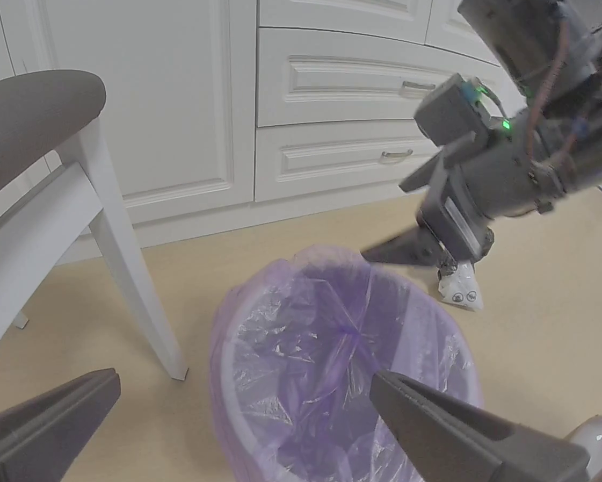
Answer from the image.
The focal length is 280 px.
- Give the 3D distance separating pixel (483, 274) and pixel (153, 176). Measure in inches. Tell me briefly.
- ~32.1 inches
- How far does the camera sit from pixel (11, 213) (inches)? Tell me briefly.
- Its depth is about 3.7 inches.
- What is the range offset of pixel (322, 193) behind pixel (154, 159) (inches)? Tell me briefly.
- Estimated 10.6 inches.
